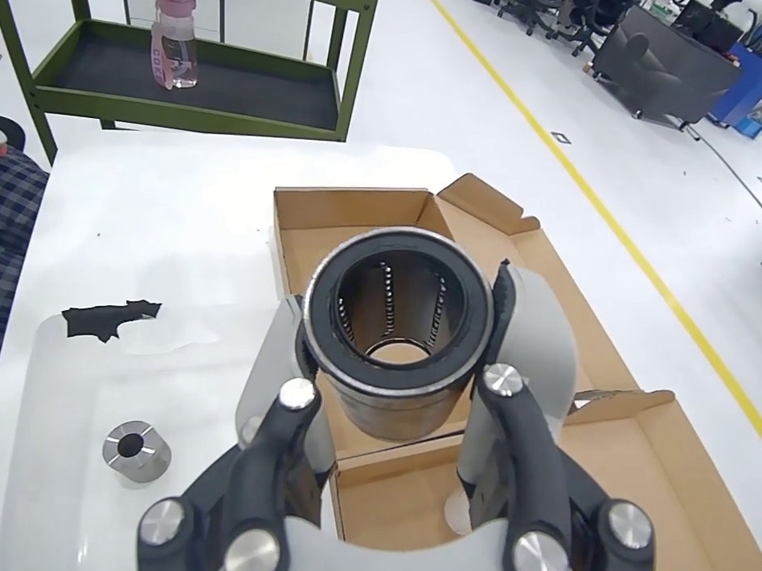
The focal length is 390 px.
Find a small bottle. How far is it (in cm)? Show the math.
Position in the image: (174, 50)
Endpoints: (152, 36), (194, 36)
Size in pixels = 194 − 152 = 42 px
Physical size ≈ 9.3 cm
Depth = focal length × physical size ÷ size in pixels = 390 × 9.3 ÷ 42 = 86.4 cm
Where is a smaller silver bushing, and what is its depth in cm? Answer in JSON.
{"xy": [135, 451], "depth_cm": 30.0}
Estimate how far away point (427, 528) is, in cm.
35.2
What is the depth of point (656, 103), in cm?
298.0
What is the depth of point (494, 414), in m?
0.083
